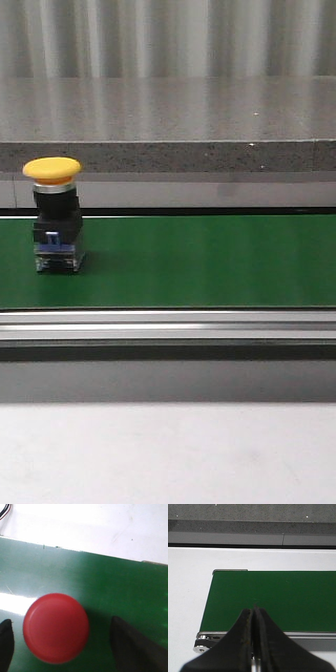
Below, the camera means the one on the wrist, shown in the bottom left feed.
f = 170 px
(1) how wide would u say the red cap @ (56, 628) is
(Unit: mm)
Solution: 41mm.
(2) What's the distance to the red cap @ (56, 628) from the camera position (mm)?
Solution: 101mm.
